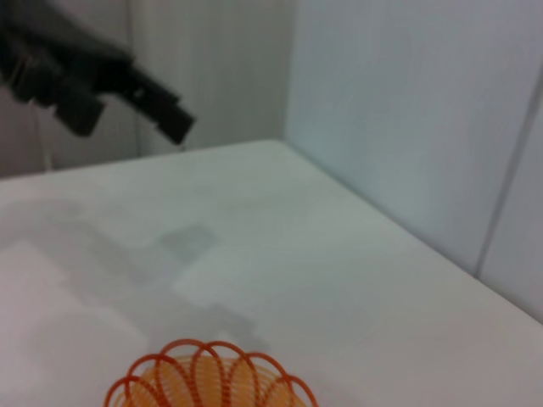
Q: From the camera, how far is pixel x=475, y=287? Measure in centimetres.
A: 54.5
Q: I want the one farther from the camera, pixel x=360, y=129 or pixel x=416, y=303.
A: pixel x=360, y=129
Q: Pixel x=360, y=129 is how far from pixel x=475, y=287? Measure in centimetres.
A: 24.2
